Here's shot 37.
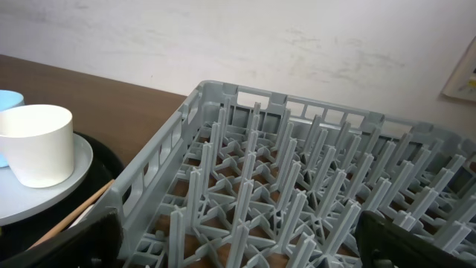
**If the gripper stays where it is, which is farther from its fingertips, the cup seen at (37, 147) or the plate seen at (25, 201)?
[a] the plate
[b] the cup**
a

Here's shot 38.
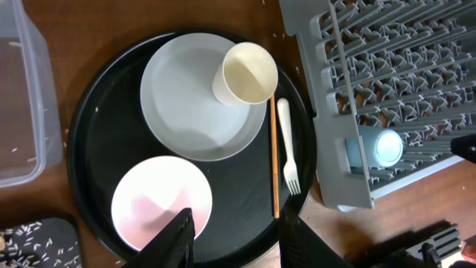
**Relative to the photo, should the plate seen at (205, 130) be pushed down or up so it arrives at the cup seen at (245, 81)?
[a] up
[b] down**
a

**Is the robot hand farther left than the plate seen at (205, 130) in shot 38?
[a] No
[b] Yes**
a

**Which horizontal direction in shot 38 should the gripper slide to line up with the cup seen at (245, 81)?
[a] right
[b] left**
a

